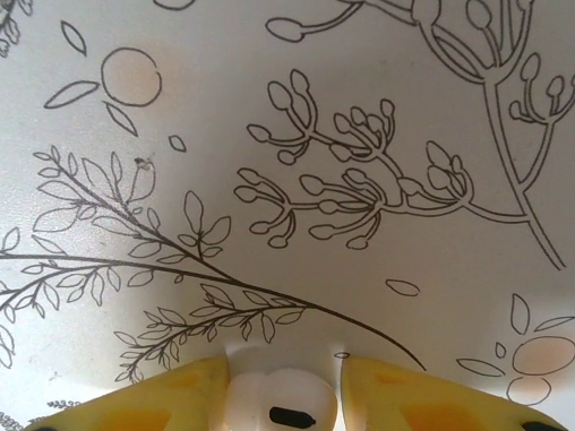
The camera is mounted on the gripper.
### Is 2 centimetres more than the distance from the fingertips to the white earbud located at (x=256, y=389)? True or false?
true

